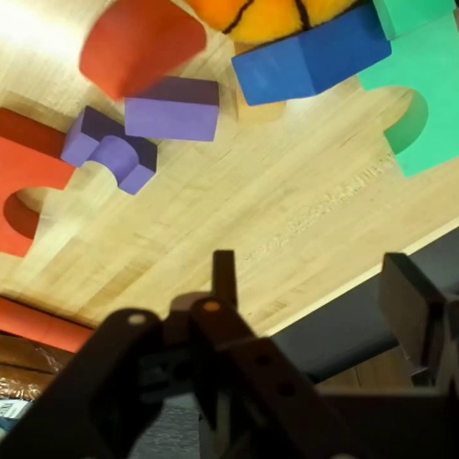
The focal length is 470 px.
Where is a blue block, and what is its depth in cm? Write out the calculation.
Pixel: (291, 69)
Edge pixels: (302, 32), (325, 89)
Span in the image = sqrt((325 - 302)^2 + (89 - 32)^2) = 61 px
Actual span ≈ 3.5 cm
Depth = focal length * actual span / span in the image = 470 * 3.5 / 61 = 27.0 cm
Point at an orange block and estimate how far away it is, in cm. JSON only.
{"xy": [18, 163], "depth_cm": 41.1}
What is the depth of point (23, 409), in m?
0.676
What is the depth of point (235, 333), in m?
0.110
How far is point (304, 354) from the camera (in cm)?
269.8
